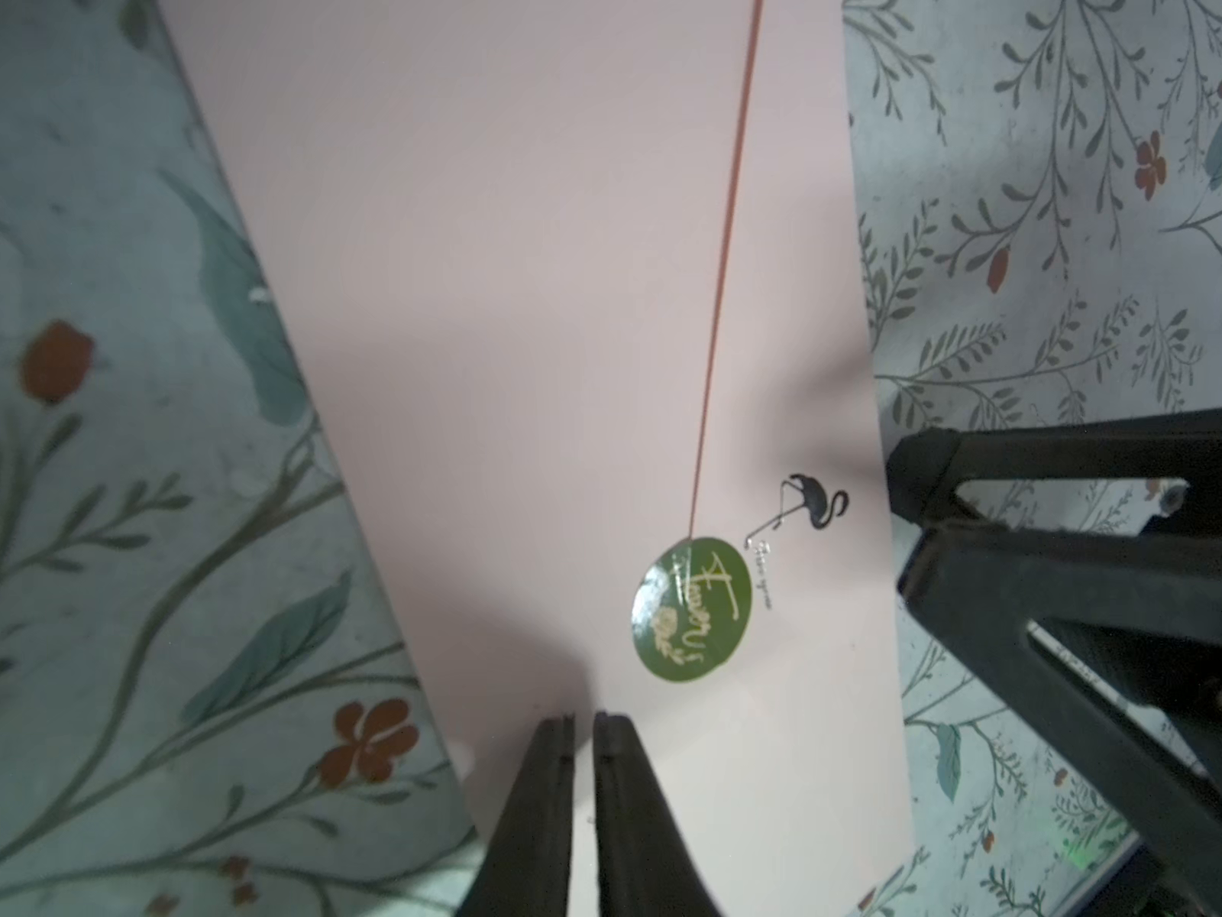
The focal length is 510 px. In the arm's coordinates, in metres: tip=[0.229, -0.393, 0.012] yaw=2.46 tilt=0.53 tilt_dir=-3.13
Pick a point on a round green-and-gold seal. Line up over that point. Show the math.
Round green-and-gold seal: at (694, 608)
Going straight down, the gripper lands at: (595, 739)
Offset right in the image: about 0.019 m
Offset up in the image: about 0.022 m
Image right, in the arm's axes = (cos(yaw), sin(yaw)) = (cos(2.46), sin(2.46)) = (-0.777, 0.630)
Image up, in the arm's axes = (-sin(yaw), cos(yaw)) = (-0.630, -0.777)
Move = offset right * image right + offset up * image up = 0.019 * (-0.777, 0.630) + 0.022 * (-0.630, -0.777) = (-0.029, -0.005) m
Target = tip + move = (0.229, -0.393) + (-0.029, -0.005) = (0.200, -0.398) m
Distance to move = sqrt((-0.029)^2 + (-0.005)^2) = 0.029 m
Lined up before moving (within 0.02 m)? 0.029 >= 0.02, so no
